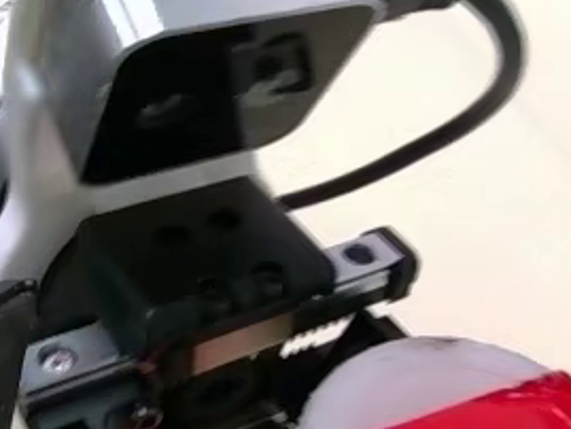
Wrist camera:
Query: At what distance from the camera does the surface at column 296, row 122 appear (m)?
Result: 0.145
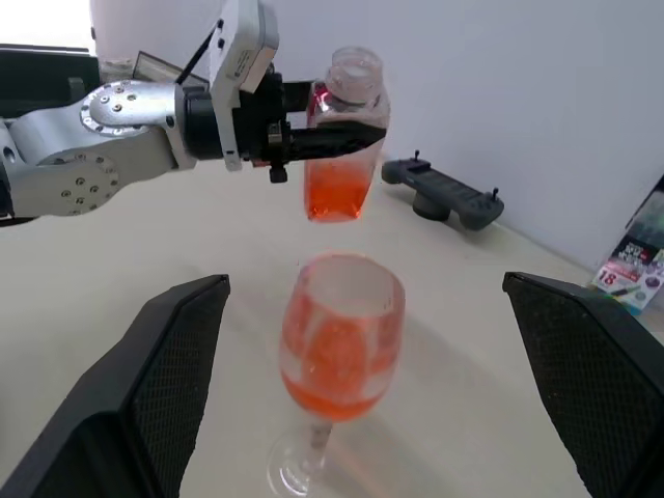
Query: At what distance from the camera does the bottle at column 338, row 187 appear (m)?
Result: 0.321
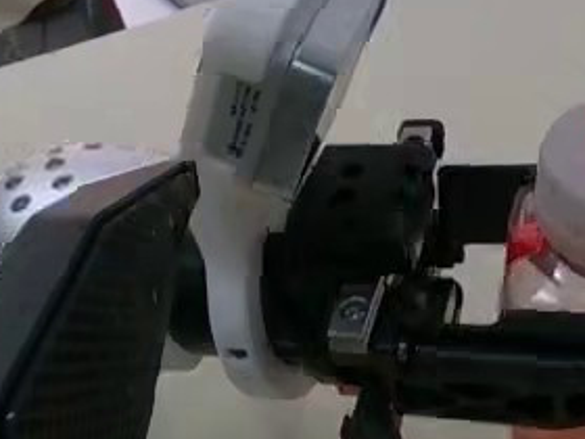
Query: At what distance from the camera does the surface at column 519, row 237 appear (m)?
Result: 0.175
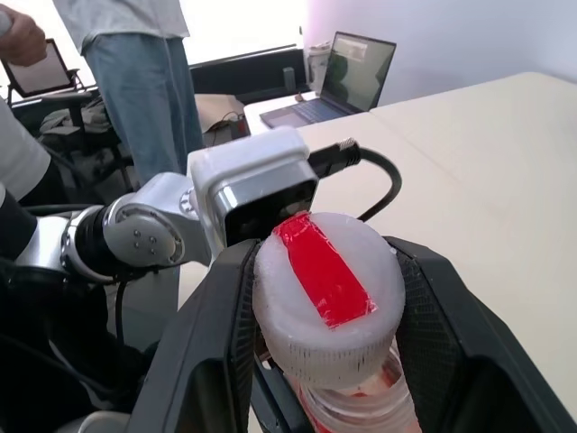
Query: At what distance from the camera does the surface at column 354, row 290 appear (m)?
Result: 0.076
